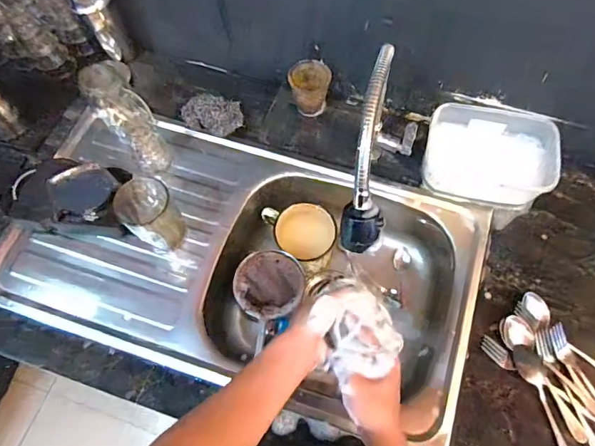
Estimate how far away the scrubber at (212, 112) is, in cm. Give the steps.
Edge pixels: (182, 105), (244, 124)
Actual span ≈ 11.5 cm
Span in pixels = √((244 − 182)² + (124 − 105)²) = 65 px
Focal length ≈ 430 px
Depth = focal length × actual span ÷ span in pixels = 430 × 11.5 ÷ 65 = 76.1 cm
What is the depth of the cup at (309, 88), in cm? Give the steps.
Edge pixels: (309, 59), (309, 117)
Actual span ≈ 10.5 cm
Span in pixels = 117 − 59 = 58 px
Depth = focal length × actual span ÷ span in pixels = 430 × 10.5 ÷ 58 = 77.8 cm
